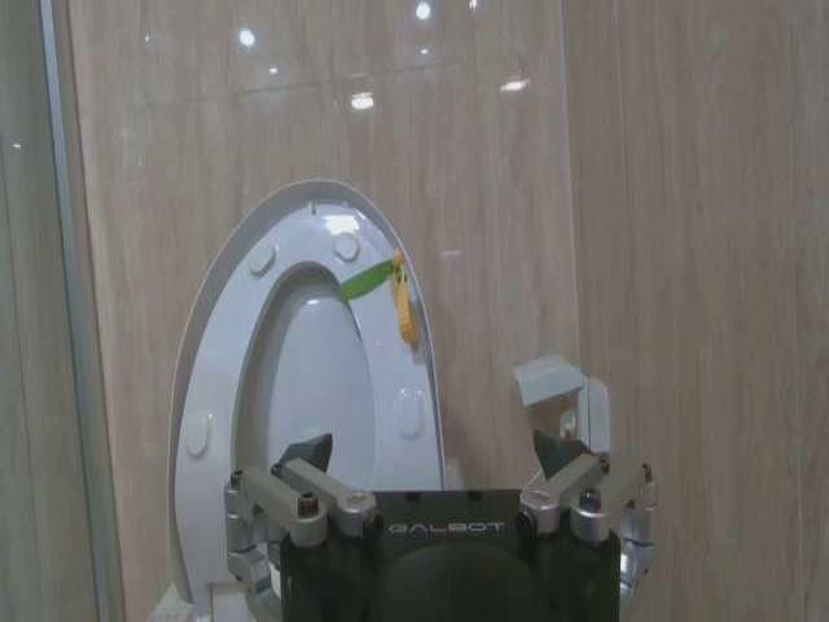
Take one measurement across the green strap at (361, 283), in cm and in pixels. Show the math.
True size ≈ 8.2 cm
Opposite edges: (341, 294), (393, 268)
Apparent size = √((393 - 341)² + (294 - 268)²) = 58 px
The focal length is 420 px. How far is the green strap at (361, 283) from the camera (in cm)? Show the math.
Depth = focal length · true size / apparent size = 420 · 8.2 / 58 = 59.4 cm
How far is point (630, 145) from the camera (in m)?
0.605
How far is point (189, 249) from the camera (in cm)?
92.6
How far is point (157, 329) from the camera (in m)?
0.928
